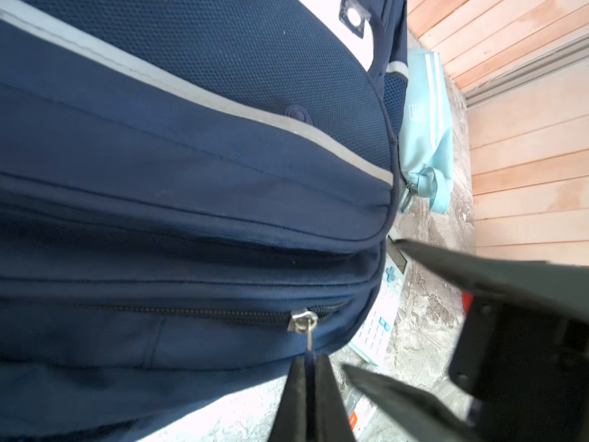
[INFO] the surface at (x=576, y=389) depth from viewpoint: 88 millimeters
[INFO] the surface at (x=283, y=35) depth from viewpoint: 145 millimeters
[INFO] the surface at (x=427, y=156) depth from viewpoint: 376 millimeters
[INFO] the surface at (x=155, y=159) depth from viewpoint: 94 millimeters
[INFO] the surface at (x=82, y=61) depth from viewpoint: 87 millimeters
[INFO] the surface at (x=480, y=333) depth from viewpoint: 133 millimeters
